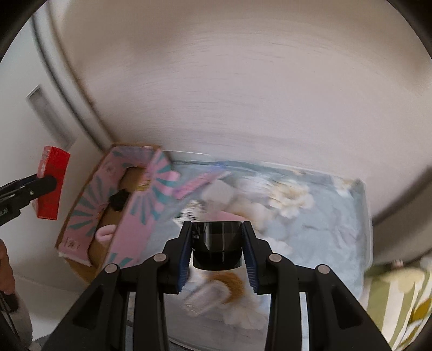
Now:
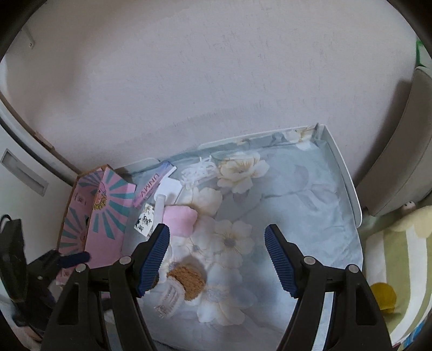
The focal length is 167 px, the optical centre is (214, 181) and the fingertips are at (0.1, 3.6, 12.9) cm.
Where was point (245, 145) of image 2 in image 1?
[300, 176]
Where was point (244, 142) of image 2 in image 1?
[301, 174]
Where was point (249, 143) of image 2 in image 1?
[304, 176]
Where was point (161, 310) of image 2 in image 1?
[189, 309]
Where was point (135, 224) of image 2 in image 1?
[175, 217]
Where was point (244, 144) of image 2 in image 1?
[300, 175]
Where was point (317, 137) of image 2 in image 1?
[354, 189]
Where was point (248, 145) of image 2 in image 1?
[302, 177]
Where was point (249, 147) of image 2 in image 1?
[302, 179]
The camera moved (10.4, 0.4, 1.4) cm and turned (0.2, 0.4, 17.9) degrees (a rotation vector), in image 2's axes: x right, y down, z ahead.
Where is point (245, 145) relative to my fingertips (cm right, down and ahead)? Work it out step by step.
Same point in image 1: (300, 176)
Lens distortion: too large to triangulate
Depth by eye ≈ 30.3 cm
Right of the camera ≈ 5.8 cm
Down from the camera ≈ -6.7 cm
From the fingertips = (right, down, depth) - fingertips = (5.8, -6.7, 30.3) - (0.1, 3.6, 12.9) = (5.7, -10.3, 17.4) cm
If I closed now, would that point be between the fingertips? no
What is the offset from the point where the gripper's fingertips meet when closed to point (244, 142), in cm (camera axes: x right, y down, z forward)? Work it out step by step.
Same point in image 1: (301, 174)
Lens distortion: too large to triangulate
Depth by eye ≈ 29.4 cm
Right of the camera ≈ 5.4 cm
Down from the camera ≈ -7.2 cm
From the fingertips = (right, down, depth) - fingertips = (5.4, -7.2, 29.4) - (0.1, 3.6, 12.9) = (5.3, -10.8, 16.5) cm
If I closed now, would that point be between the fingertips? no
